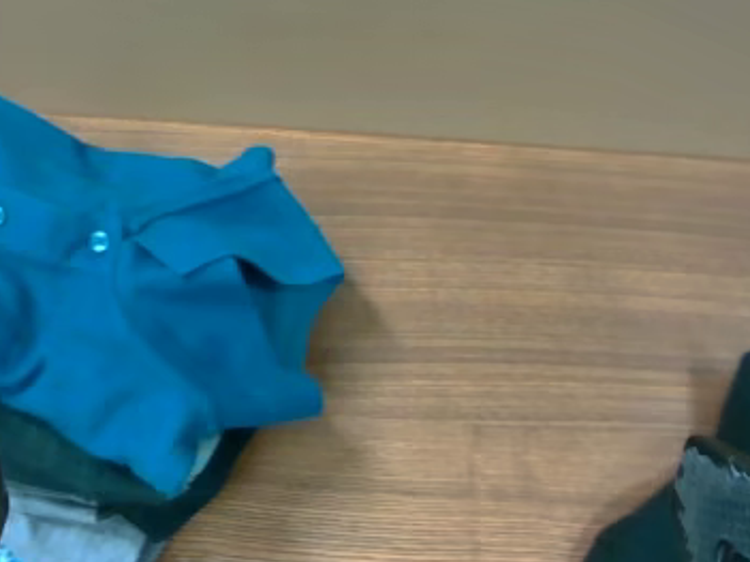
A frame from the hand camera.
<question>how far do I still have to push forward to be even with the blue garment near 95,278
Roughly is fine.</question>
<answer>26 centimetres ahead.</answer>
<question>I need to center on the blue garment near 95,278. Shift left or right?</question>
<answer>Pretty sure it's left.</answer>
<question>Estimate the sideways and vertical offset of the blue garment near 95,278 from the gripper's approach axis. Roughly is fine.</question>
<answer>The gripper should go 14 centimetres left and 12 centimetres down.</answer>
